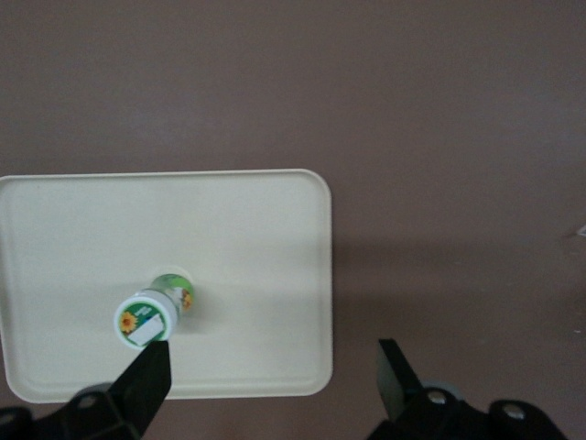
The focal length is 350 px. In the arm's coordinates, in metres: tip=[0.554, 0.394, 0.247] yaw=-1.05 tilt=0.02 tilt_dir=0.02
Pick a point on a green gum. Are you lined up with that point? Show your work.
Green gum: at (146, 319)
Spot straight below the gripper: (288, 242)
Gap right in the picture ≈ -0.133 m
Gap up in the picture ≈ -0.056 m
Picture right, in the arm's axes = (cos(yaw), sin(yaw)) = (cos(-1.05), sin(-1.05)) = (0.498, -0.867)
Picture up, in the arm's axes = (-sin(yaw), cos(yaw)) = (0.867, 0.498)
Move = gap right × picture right + gap up × picture up = -0.133 × (0.498, -0.867) + (-0.056) × (0.867, 0.498) = (-0.115, 0.087) m
Target = tip + move = (0.554, 0.394) + (-0.115, 0.087) = (0.439, 0.481) m
Distance to move = √((-0.115)² + 0.087²) = 0.144 m
Lined up (within 0.02 m)? 0.144 ≥ 0.02, so no
